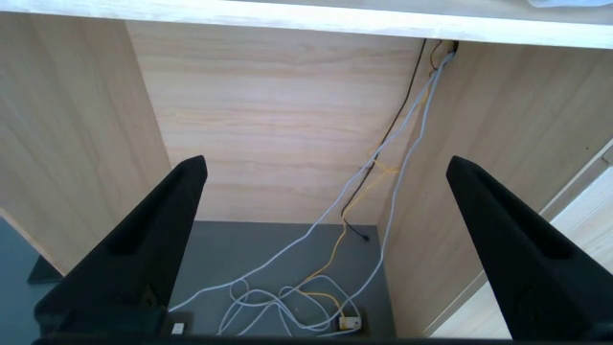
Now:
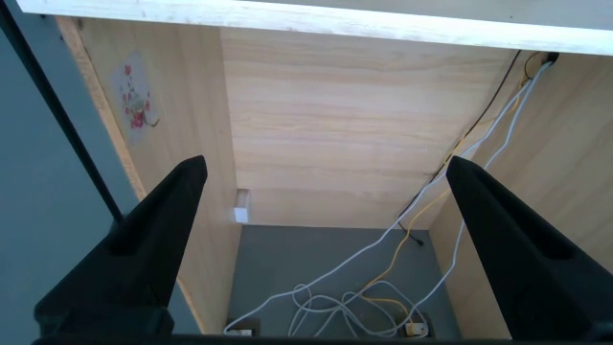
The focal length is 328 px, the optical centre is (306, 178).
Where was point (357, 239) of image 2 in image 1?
[303, 234]
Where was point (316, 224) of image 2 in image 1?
[263, 219]
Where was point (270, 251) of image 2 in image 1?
[214, 245]
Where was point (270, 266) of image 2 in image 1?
[212, 260]
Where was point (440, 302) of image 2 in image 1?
[377, 296]
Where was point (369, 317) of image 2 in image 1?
[303, 311]
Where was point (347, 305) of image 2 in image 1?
[282, 299]
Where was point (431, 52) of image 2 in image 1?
[338, 44]
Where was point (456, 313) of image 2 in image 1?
[392, 309]
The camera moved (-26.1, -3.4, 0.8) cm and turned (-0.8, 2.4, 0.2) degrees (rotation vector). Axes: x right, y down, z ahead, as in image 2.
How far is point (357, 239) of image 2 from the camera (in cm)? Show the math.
In image 1: (303, 234)
Lens distortion: small
Without the rotation = (303, 234) rotated by (0.8, -2.4, -0.2) degrees = (289, 229)
Disparity in x = 289 - 357 = -68 px
Pixels from centre = 289 - 306 = -17 px
Depth = (focal length * move right - pixels from centre * move ahead) / disparity = (328 * (-26.1) - (-17) * 0.8) / (-68) = (-8560.8 - (-13.6)) / (-68) = -8547.2 / (-68) = 125.7 cm
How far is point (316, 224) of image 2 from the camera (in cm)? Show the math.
In image 1: (263, 219)
Lens distortion: small
Without the rotation = (263, 219) rotated by (0.8, -2.4, -0.2) degrees = (249, 215)
Disparity in x = 249 - 316 = -67 px
Pixels from centre = 249 - 306 = -57 px
Depth = (focal length * move right - pixels from centre * move ahead) / disparity = (328 * (-26.1) - (-57) * 0.8) / (-67) = (-8560.8 - (-45.6)) / (-67) = -8515.2 / (-67) = 127.1 cm
